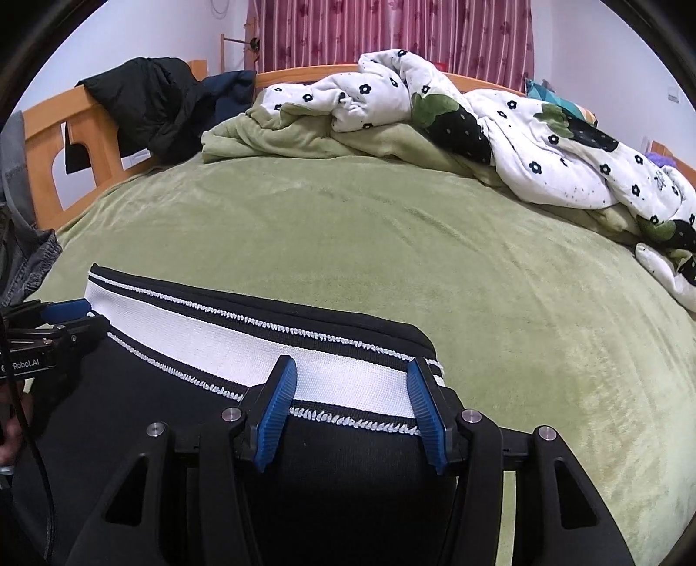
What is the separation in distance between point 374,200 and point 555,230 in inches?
12.38

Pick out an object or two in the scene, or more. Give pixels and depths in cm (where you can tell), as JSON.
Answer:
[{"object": "pants", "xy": [338, 469], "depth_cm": 8.4}, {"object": "crumpled white flowered quilt", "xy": [500, 130], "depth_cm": 41.1}, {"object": "dark jacket", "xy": [152, 109]}, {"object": "white band", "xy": [243, 345]}]

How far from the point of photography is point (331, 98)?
1.504 ft

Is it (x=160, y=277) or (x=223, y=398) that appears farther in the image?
(x=160, y=277)

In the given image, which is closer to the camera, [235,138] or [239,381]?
[239,381]

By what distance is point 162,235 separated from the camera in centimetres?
30.3

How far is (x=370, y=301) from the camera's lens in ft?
0.704

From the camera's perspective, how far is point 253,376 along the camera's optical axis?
0.361ft

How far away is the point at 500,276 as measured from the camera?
24.6 centimetres

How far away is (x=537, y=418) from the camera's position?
13.7cm

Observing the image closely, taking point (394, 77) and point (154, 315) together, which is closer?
point (154, 315)

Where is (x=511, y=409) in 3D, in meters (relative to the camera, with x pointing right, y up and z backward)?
(0.105, -0.074, -0.145)

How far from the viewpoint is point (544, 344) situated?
0.183m

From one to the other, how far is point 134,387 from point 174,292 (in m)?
0.061

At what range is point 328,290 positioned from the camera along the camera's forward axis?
0.733 ft

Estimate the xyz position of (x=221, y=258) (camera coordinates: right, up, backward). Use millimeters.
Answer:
(-139, 41, -258)

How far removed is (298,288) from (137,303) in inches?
5.19

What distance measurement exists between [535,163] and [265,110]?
621mm
